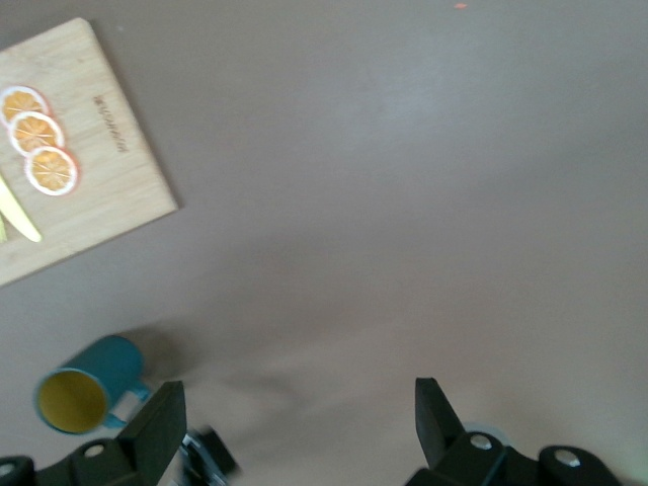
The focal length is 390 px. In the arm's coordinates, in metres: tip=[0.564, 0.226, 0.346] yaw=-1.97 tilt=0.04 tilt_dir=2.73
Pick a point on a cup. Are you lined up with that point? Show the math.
Cup: pixel (75, 399)
Spot straight below the gripper: (315, 248)
Error right in the image ~ -0.293 m
Error up in the image ~ -0.172 m
Image right, in the arm's axes = (cos(yaw), sin(yaw)) = (cos(-1.97), sin(-1.97)) = (-0.389, -0.921)
Image up, in the arm's axes = (-sin(yaw), cos(yaw)) = (0.921, -0.389)
Move = error right * image right + error up * image up = -0.293 * (-0.389, -0.921) + (-0.172) * (0.921, -0.389) = (-0.044, 0.337) m
New position = tip + move = (0.564, 0.226) + (-0.044, 0.337) = (0.520, 0.563) m
Distance to move = sqrt((-0.044)**2 + 0.337**2) = 0.340 m
Lined up (within 0.02 m)? 0.340 >= 0.02, so no
